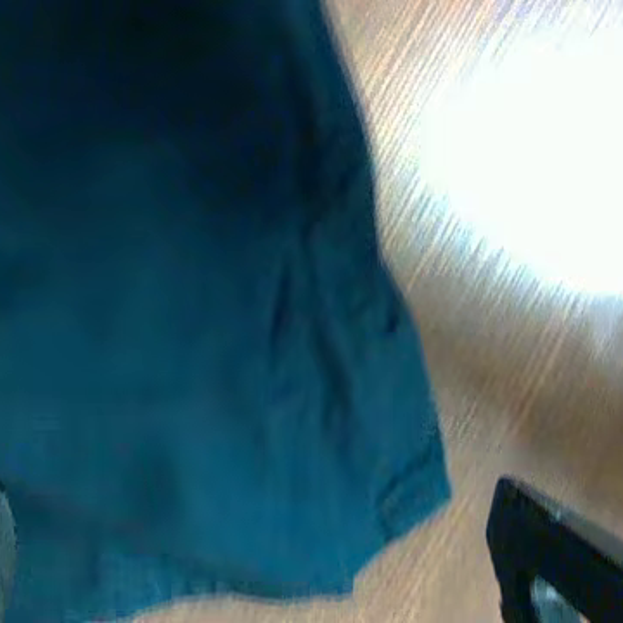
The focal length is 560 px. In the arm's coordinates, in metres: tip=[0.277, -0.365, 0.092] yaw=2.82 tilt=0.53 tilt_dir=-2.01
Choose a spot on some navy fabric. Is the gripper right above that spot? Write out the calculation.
Navy fabric: pixel (49, 291)
Spot straight below the gripper: (232, 429)
Offset right in the picture ≈ -0.063 m
Offset up in the picture ≈ 0.046 m
Picture right, in the arm's axes = (cos(yaw), sin(yaw)) = (cos(2.82), sin(2.82)) = (-0.949, 0.316)
Picture up, in the arm's axes = (-sin(yaw), cos(yaw)) = (-0.316, -0.949)
Move = offset right × picture right + offset up × picture up = -0.063 × (-0.949, 0.316) + 0.046 × (-0.316, -0.949) = (0.045, -0.064) m
New position = tip + move = (0.277, -0.365) + (0.045, -0.064) = (0.322, -0.429) m
Length of the move = √(0.045² + (-0.064)²) = 0.078 m
Lined up (within 0.02 m)? 0.078 ≥ 0.02, so no
